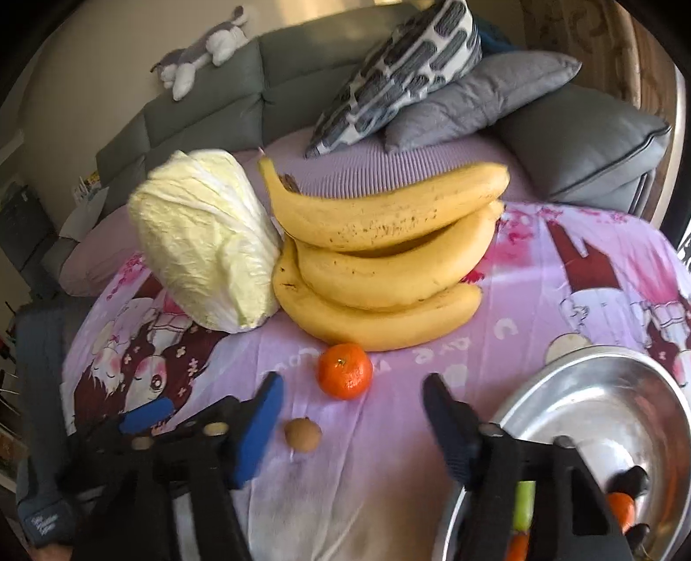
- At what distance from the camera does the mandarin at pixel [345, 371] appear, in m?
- About 0.170 m
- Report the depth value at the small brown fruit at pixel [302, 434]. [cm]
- About 15.4 cm
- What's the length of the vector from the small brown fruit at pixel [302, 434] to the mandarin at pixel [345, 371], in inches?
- About 2.1 in
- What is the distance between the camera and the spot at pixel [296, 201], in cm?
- About 17.6 cm
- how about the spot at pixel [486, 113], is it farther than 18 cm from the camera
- Yes
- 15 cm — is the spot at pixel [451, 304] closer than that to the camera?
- No
